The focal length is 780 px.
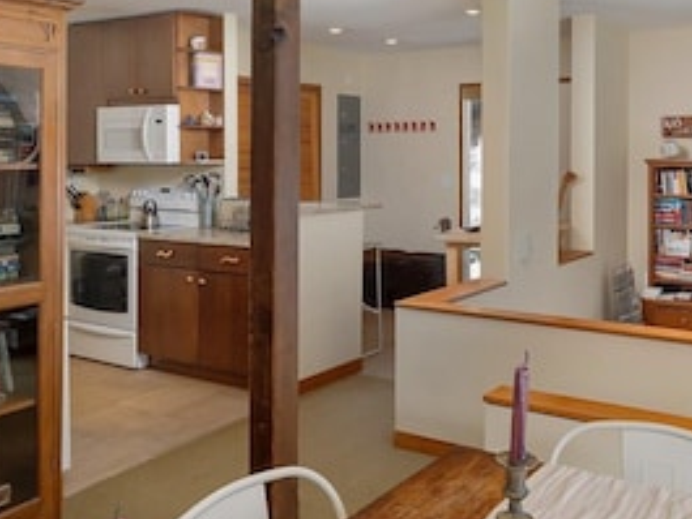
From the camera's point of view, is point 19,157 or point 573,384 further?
point 573,384

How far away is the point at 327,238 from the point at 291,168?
216cm

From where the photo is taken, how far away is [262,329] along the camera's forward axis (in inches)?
110

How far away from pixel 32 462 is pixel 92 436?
1289 mm

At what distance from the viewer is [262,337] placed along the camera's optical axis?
279 centimetres

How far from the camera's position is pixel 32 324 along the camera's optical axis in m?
2.89

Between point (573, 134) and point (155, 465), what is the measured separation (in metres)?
3.41

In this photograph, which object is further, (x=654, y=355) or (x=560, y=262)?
(x=560, y=262)

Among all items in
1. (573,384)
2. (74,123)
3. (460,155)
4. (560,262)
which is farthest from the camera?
(460,155)

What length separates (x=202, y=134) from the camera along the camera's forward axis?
5414 millimetres

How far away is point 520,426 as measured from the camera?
111 centimetres

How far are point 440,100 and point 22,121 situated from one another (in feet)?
15.4

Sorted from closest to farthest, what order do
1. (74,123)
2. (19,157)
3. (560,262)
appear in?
(19,157), (560,262), (74,123)

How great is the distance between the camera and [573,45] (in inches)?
205

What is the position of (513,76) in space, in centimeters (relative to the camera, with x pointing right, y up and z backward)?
(92, 99, -409)

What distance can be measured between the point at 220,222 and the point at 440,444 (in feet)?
7.96

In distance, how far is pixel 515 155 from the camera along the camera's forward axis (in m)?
4.16

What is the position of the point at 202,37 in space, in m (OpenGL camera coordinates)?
(-0.95, 1.51, -5.31)

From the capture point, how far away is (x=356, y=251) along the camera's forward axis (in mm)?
5180

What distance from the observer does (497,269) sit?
4.21m

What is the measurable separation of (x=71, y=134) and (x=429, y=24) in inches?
107

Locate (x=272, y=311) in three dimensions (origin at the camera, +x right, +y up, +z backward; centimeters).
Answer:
(-24, -18, -276)

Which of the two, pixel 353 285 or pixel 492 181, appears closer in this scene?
pixel 492 181
